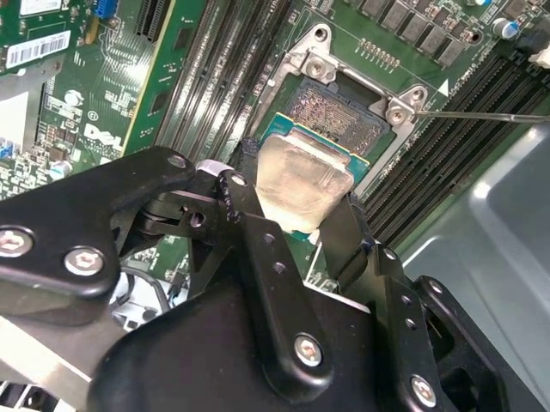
[request] Nearer to camera: point (342, 305), or point (444, 53)?
a: point (342, 305) b: point (444, 53)
[reply] a: point (342, 305)
[request] From the camera's point of view, which is nearer: point (168, 63) or point (381, 123)?
a: point (381, 123) b: point (168, 63)
[reply] b: point (168, 63)
[request] What's the camera depth reading for point (348, 146)?
a: 171.1 cm b: 80.4 cm c: 37.8 cm d: 17.7 cm
[reply] d: 17.7 cm
[request] In the actual world, point (381, 123) is how far from point (342, 305)?
a: 19.0 cm b: 11.0 cm
[reply] b: 11.0 cm
[request] In this image, is point (340, 102) over 30 cm away from the camera?
a: No b: Yes
[reply] a: No
[request] Find the depth of point (507, 249).
a: 16.2 cm b: 25.6 cm
[reply] a: 16.2 cm
